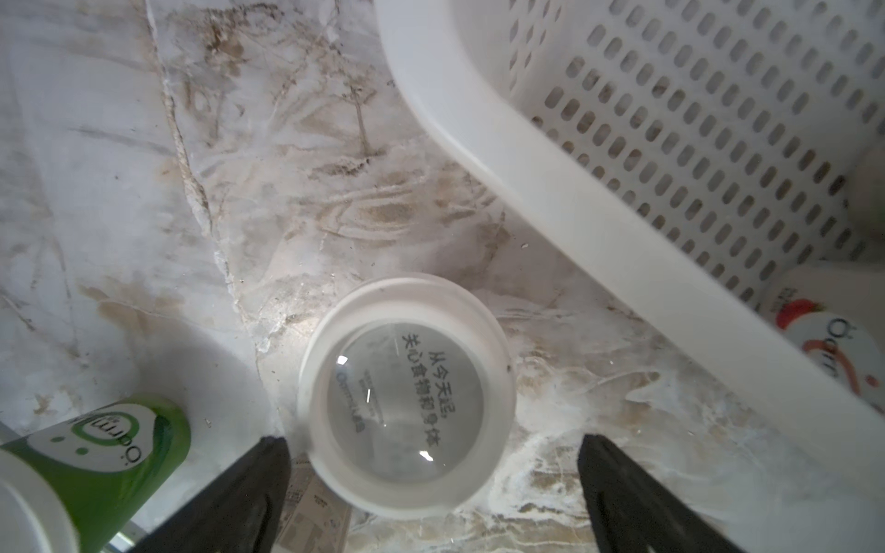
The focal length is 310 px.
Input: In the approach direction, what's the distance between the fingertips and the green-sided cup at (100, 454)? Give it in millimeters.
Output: ~24 millimeters.
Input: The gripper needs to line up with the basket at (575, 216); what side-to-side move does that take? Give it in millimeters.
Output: 26 millimeters to the right.
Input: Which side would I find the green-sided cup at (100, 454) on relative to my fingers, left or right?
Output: Left.
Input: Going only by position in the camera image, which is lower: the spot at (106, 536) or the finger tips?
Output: In the camera image, the spot at (106, 536) appears lower than the finger tips.
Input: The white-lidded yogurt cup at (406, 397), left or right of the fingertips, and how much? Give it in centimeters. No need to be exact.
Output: 1 centimeter to the left.
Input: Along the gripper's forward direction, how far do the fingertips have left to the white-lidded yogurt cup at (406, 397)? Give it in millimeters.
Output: ~14 millimeters.
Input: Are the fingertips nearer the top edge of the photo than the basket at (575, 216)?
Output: No.
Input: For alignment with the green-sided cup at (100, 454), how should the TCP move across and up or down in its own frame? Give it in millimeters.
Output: Move 147 millimeters to the left and 37 millimeters down.
